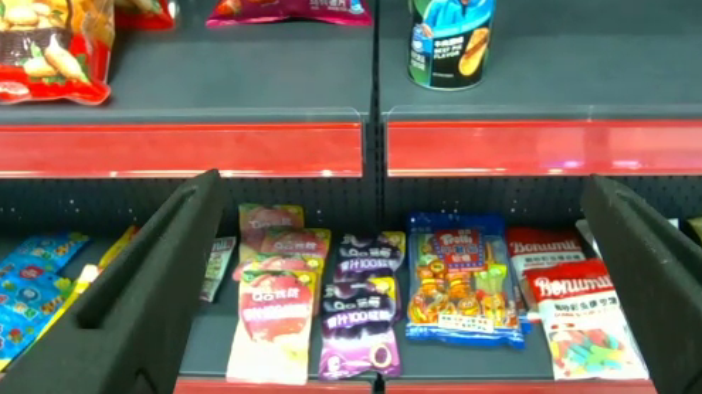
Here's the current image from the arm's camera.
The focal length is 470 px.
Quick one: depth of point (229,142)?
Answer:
Roughly 34.5 cm.
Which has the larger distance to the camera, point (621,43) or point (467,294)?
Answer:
Point (467,294).
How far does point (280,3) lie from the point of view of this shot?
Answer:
Roughly 46.4 cm.
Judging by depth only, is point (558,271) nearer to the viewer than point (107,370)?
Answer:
No.
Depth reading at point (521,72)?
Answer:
Roughly 38.1 cm.
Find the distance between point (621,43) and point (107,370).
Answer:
Roughly 48.2 cm.
